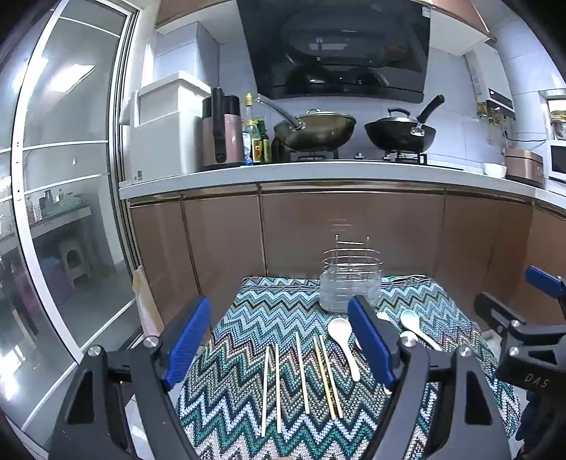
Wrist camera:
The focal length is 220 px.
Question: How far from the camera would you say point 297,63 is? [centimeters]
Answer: Around 77.1 cm.

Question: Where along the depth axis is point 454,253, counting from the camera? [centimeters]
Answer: Around 56.0 cm.

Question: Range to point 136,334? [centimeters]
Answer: Around 90.5 cm.

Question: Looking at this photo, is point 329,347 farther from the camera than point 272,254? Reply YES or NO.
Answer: NO.

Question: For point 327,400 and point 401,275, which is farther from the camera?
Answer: Point 401,275.

